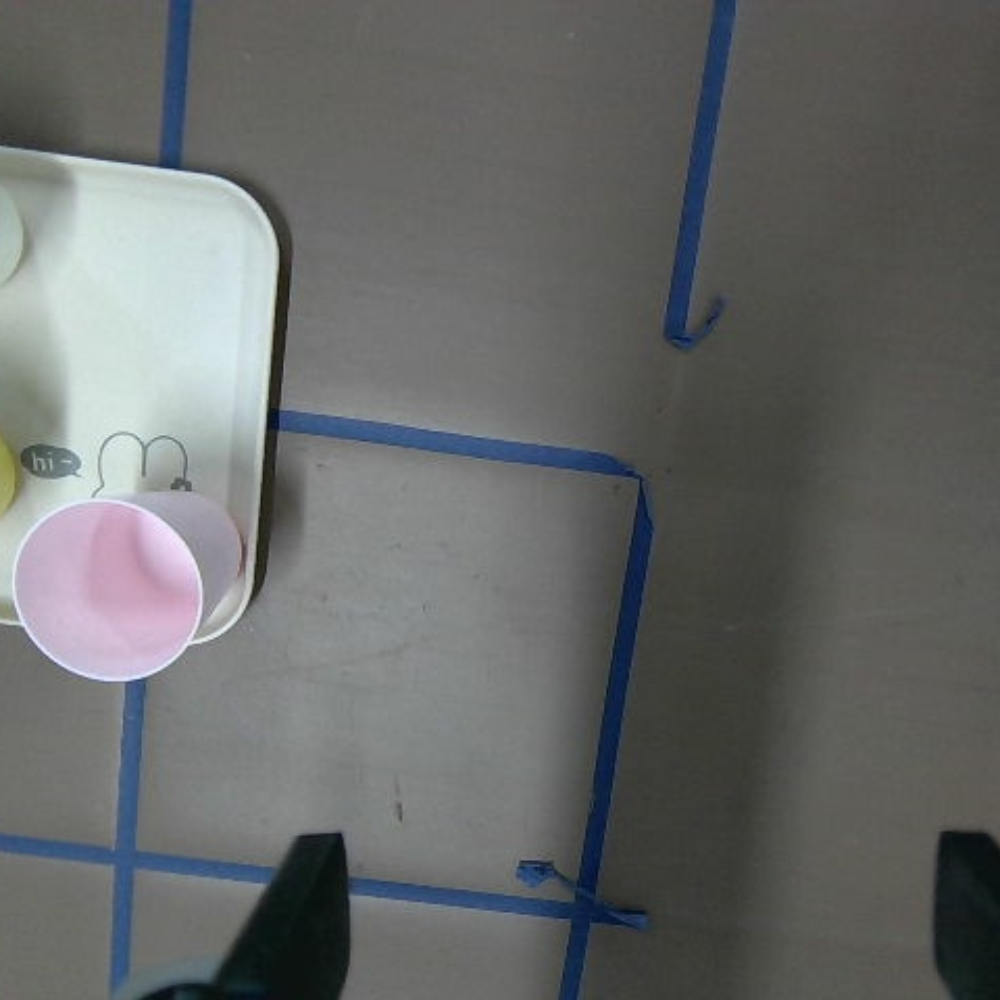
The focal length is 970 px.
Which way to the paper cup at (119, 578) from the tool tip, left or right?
left

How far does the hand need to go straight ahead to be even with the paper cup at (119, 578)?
290 mm

